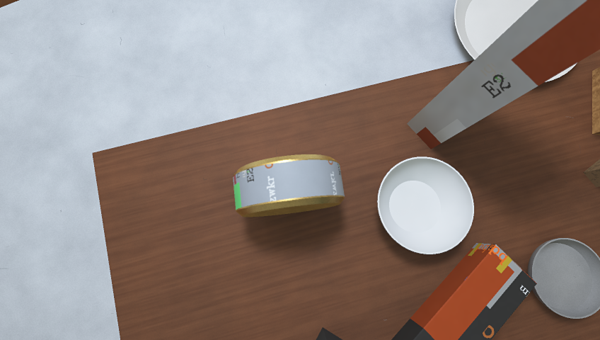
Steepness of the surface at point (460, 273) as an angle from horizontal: 90 degrees
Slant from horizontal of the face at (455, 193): 55 degrees
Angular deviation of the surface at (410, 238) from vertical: 41 degrees
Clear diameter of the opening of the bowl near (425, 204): 0.079m
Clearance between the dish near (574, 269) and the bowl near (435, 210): 0.069m
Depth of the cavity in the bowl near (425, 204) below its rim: 0.024m
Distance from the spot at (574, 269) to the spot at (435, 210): 0.134m
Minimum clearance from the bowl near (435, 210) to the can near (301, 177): 0.032m
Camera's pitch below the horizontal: 79 degrees
